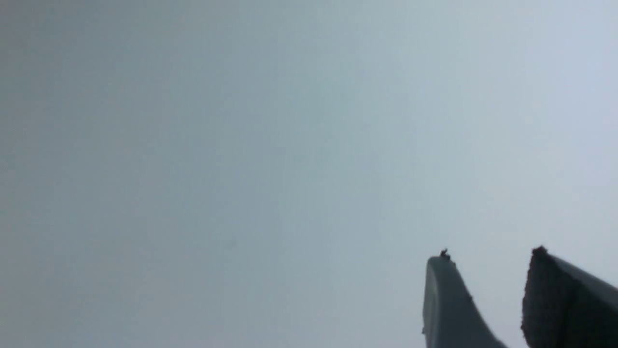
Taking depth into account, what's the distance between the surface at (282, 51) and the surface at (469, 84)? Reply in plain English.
The distance separating the surface at (282, 51) and the surface at (469, 84) is roughly 0.148 m.
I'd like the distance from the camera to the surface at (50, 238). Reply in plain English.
Along the camera's viewing axis, the surface at (50, 238) is 0.339 m out.
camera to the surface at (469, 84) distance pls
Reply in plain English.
The surface at (469, 84) lies at roughly 0.346 m from the camera.
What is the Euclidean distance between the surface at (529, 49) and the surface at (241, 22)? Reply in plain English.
distance from the surface at (529, 49) to the surface at (241, 22) is roughly 0.224 m
